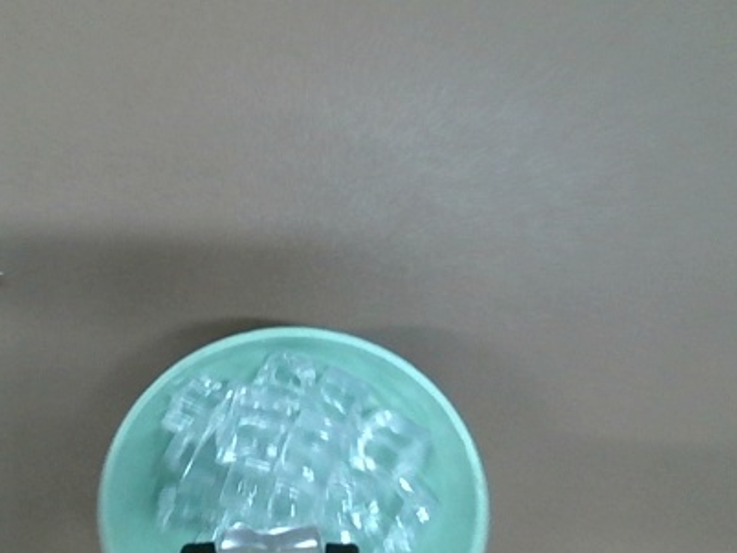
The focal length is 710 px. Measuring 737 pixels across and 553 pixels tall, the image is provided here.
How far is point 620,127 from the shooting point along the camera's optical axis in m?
0.285

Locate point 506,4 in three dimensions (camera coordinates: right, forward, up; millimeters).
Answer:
(51, 278, 102)

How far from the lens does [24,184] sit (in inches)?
10.67

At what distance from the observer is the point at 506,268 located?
0.940ft

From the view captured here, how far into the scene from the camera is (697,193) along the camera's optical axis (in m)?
0.289

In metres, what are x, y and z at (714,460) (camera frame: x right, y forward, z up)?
(0.143, 0.299, -0.077)

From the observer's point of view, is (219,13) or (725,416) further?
(725,416)

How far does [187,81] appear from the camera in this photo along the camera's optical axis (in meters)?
0.272

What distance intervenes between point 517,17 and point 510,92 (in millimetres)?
28

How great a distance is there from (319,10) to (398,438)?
0.163 m

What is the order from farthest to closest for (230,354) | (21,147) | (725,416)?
(725,416), (21,147), (230,354)

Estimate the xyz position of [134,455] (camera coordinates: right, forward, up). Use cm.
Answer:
(-8.2, 24.1, -6.3)

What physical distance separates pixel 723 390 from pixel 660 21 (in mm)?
148

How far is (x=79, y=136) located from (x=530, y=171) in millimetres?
175

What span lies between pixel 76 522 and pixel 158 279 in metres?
0.110

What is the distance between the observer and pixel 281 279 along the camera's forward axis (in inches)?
11.06

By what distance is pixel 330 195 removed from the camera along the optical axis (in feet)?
0.916

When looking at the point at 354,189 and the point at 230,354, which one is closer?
the point at 230,354

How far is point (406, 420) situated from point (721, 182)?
156mm

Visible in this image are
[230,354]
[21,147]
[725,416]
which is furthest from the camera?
[725,416]

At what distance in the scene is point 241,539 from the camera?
15.6 centimetres

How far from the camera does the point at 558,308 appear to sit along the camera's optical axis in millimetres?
289

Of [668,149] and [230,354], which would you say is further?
[668,149]
